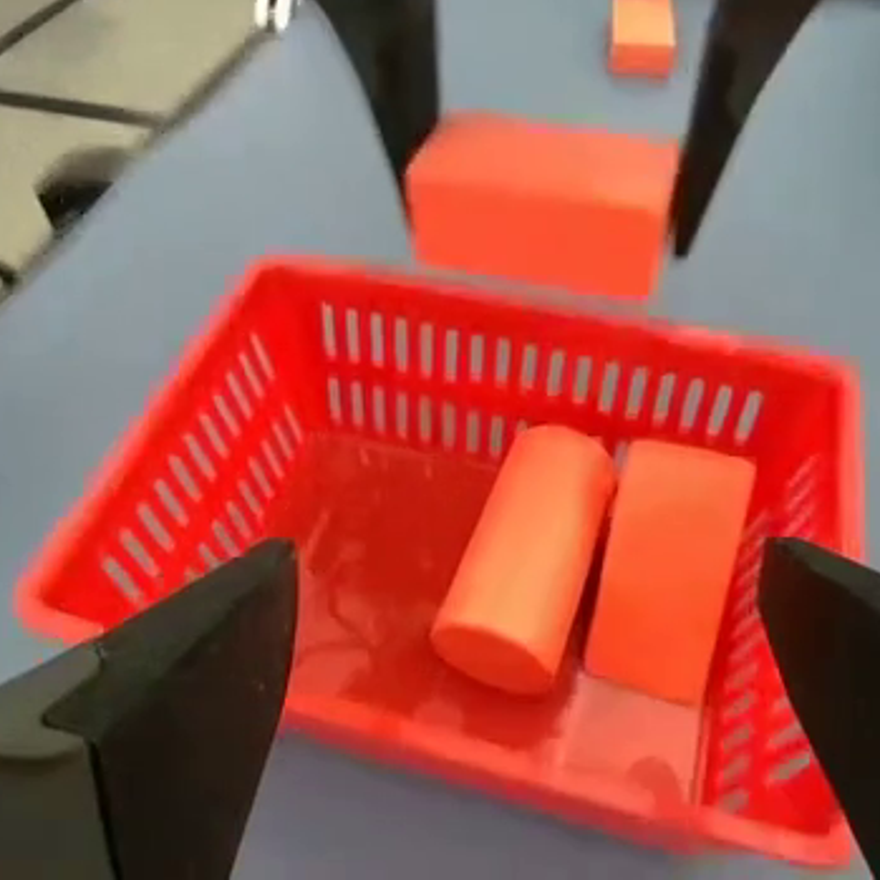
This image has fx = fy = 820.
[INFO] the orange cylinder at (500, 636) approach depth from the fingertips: 4.9 centimeters
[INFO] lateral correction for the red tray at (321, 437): left
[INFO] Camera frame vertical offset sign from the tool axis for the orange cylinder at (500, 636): down
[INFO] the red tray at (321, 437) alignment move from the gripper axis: 4.8 centimeters to the left, 3.0 centimeters down
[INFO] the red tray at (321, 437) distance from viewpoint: 23.9 centimeters
